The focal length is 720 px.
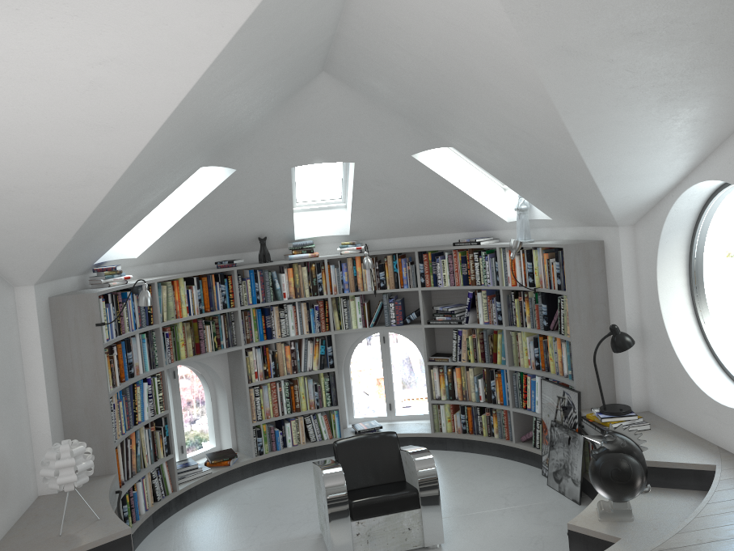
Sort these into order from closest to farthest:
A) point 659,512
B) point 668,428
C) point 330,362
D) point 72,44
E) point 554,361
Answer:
point 72,44 → point 659,512 → point 668,428 → point 554,361 → point 330,362

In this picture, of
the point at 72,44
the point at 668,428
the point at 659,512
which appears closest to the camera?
the point at 72,44

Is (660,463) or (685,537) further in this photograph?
(660,463)

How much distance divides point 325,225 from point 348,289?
72cm

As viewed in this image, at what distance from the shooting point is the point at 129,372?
5979mm

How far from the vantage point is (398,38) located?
3.83 meters

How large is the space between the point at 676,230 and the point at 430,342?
2905 mm

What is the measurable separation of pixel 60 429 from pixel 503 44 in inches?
164

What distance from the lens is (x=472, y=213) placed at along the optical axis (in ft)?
22.5

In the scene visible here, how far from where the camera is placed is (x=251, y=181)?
20.7ft

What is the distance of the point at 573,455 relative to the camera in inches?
229

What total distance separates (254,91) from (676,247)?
10.7 feet

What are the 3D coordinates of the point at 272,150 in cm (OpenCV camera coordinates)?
(-80, -105, 602)

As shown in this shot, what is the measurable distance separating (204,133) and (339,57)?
1131 mm

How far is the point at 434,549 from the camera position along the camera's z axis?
17.2 feet

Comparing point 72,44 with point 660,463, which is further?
point 660,463

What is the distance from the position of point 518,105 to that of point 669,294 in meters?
2.28

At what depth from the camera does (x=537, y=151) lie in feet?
15.2

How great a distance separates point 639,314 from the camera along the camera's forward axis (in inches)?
221

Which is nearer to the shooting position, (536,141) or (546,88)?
(546,88)

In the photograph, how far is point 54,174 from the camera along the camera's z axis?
363 centimetres

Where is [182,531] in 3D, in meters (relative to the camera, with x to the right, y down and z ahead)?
(-1.51, 2.09, 5.99)

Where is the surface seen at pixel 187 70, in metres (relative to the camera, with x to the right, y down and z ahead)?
(-0.75, -0.85, 2.97)
